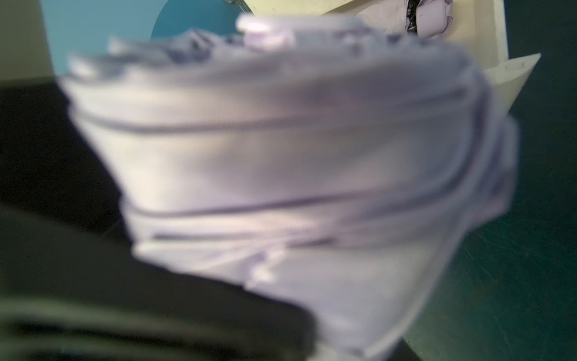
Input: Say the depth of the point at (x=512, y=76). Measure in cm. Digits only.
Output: 14.7
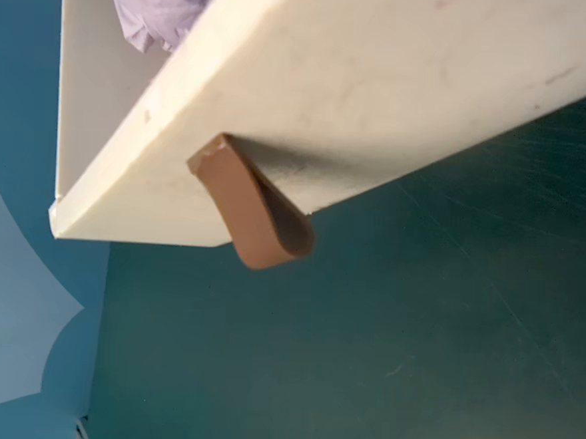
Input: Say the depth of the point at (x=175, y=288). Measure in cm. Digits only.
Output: 44.2
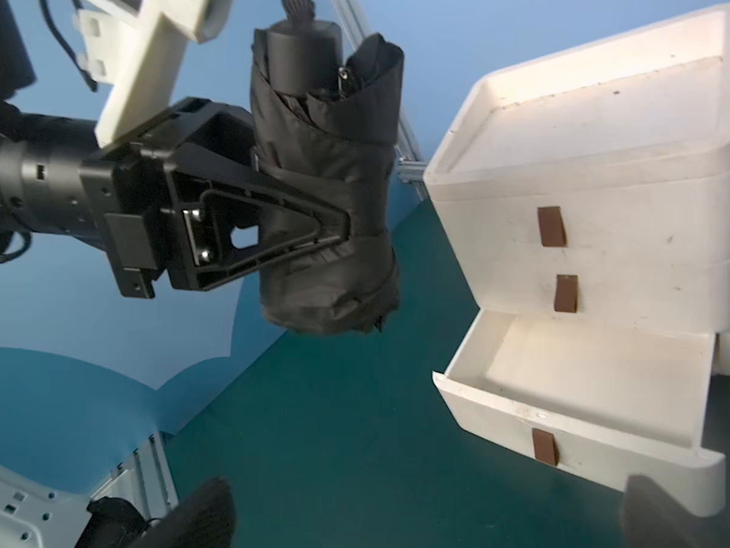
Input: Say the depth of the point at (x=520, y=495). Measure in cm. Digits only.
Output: 39.6
